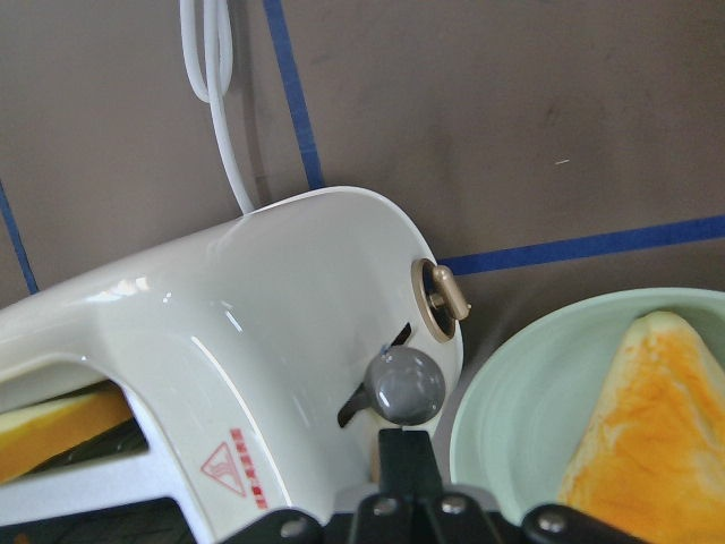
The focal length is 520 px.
With the surface at column 356, row 283 set to zero depth, the surface at column 103, row 180 sits at 15.3 centimetres.
With the surface at column 187, row 257 set to zero depth, the surface at column 707, row 495 sits at 6.4 centimetres.
With the surface at column 193, row 273 set to zero depth, the surface at column 694, row 150 sits at 8.3 centimetres.
The Euclidean distance from the surface at column 356, row 283 to the surface at column 694, row 150 measures 16.4 centimetres.
